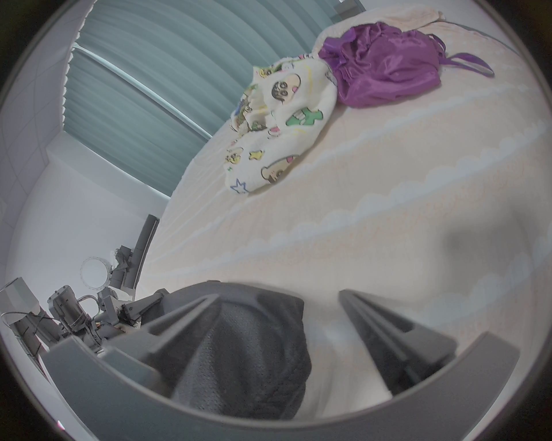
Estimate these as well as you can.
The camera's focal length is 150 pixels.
(1) What's the z-distance of the spot at (358, 245) from the camera? Measure in millimeters.
Solution: 91 mm
(2) Distance of the spot at (358, 106) from camera < 300 mm?
Solution: Yes
(3) From where this photo was taken, how far away is the spot at (335, 299)? Measure in millimeters.
Solution: 85 mm
(4) how far between the spot at (366, 171) and the spot at (248, 122)
Measure in millimeters.
Solution: 234 mm
